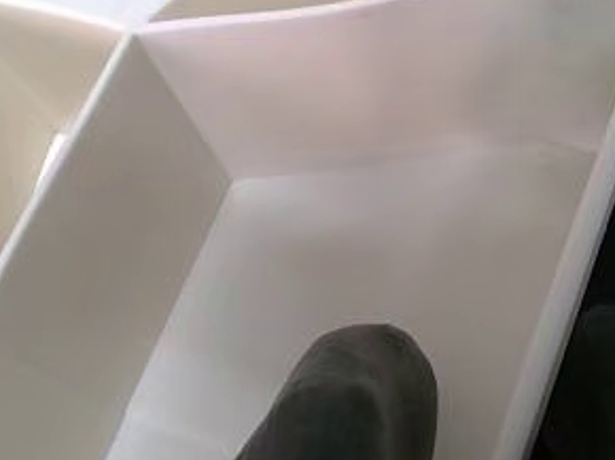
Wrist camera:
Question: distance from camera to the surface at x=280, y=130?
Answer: about 12.9 cm

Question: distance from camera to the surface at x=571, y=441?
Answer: about 8.9 cm

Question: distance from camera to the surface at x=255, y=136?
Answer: about 13.1 cm

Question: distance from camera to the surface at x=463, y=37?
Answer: about 10.0 cm

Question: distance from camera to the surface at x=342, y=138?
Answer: about 13.1 cm

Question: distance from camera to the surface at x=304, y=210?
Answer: about 13.8 cm

